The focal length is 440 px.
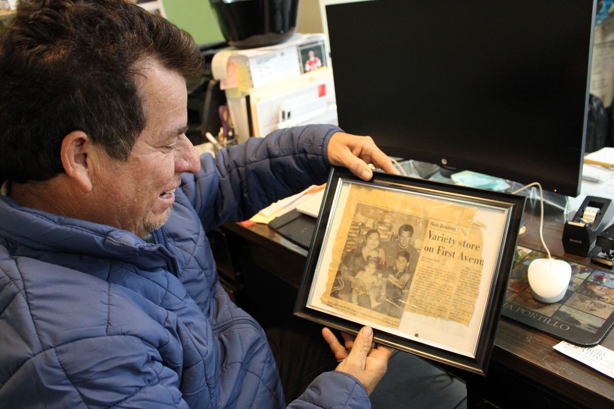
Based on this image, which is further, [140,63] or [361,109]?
[361,109]

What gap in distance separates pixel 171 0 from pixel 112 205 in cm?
189

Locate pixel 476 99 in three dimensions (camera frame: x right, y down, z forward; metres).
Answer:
(0.38, -0.23, 0.98)

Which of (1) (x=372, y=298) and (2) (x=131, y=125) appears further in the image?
(1) (x=372, y=298)

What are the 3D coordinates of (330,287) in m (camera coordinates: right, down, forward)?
(0.05, 0.16, 0.86)

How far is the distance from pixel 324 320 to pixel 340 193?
0.26 metres

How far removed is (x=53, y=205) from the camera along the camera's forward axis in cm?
69

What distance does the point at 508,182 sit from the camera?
3.87 ft

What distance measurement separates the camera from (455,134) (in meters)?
1.06

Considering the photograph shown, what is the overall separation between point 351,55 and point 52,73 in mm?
768

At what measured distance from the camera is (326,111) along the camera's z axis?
1691mm

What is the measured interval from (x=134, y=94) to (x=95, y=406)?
43 centimetres

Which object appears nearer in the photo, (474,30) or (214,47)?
(474,30)

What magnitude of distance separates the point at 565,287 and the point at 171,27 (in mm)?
810

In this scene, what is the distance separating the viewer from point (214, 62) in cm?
159

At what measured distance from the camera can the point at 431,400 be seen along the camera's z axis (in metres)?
1.33

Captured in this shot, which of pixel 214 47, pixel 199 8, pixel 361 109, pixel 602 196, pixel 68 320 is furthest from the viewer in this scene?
pixel 199 8

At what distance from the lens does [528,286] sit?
2.70 feet

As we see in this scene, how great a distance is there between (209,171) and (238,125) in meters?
0.58

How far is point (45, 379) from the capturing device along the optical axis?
536 millimetres

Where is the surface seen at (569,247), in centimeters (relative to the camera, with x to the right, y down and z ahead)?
(53, 9, 88)

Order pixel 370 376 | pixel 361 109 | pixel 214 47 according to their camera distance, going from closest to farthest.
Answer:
pixel 370 376, pixel 361 109, pixel 214 47

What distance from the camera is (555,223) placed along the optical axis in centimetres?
100
